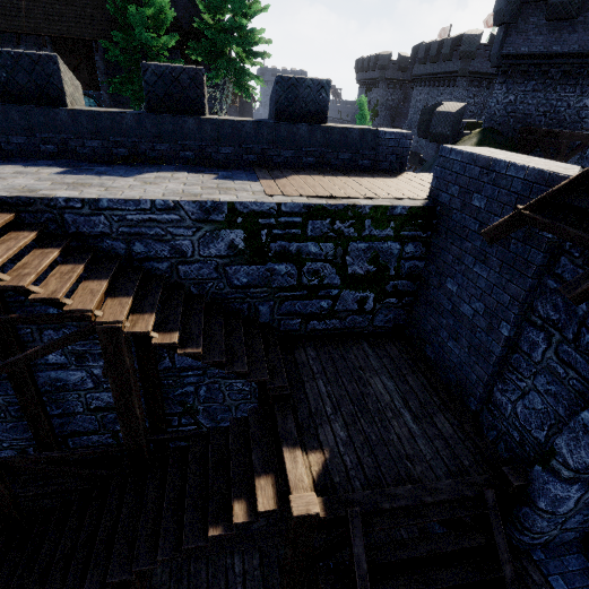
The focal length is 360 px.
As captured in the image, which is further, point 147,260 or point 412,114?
point 412,114

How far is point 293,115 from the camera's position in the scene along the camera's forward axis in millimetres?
9159

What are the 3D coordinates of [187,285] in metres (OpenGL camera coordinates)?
(-1.98, 0.15, -6.69)

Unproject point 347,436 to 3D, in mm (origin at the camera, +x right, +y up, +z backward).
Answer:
(815, -2191, -5453)

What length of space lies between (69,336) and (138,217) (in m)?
2.21

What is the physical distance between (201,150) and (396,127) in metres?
53.1

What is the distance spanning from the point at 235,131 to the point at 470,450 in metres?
8.21

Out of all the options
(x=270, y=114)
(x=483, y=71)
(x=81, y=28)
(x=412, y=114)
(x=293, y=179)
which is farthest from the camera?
(x=412, y=114)

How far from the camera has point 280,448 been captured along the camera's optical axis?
5238 millimetres

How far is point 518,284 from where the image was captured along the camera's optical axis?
5.08 metres

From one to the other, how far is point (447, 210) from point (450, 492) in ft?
15.2

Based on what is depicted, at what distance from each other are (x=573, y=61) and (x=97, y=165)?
71.4 ft

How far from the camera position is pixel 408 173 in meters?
9.91

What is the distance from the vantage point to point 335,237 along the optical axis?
679 centimetres

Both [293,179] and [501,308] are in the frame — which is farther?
[293,179]

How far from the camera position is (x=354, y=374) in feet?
22.2

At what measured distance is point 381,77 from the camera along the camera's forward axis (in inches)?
2050

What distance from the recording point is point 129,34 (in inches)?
909

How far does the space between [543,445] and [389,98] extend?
192 feet

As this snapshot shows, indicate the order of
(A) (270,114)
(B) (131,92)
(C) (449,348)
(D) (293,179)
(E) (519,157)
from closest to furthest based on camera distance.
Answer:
(E) (519,157)
(C) (449,348)
(D) (293,179)
(A) (270,114)
(B) (131,92)

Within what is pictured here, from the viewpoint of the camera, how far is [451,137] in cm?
2295

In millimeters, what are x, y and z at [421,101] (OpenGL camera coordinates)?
(14595, 22143, -42671)

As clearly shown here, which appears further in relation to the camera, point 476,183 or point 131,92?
point 131,92
